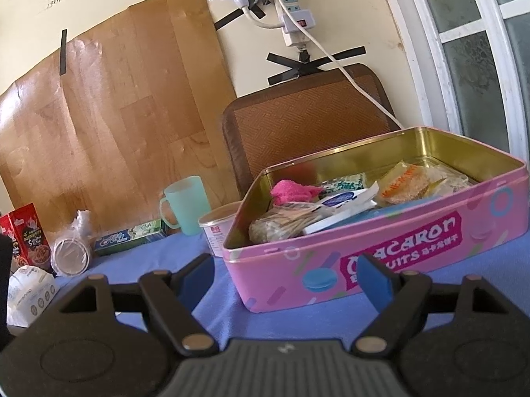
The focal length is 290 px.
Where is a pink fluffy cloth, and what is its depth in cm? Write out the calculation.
Pixel: (294, 191)
Edges: (270, 193), (322, 188)
Span in pixels = √((322 - 270)² + (193 - 188)²) = 52 px
Physical span ≈ 8.3 cm
Distance from the camera = focal length · physical span / span in pixels = 290 · 8.3 / 52 = 46.3 cm
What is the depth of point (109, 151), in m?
0.63
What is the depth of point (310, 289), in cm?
24.9
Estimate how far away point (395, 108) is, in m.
0.67
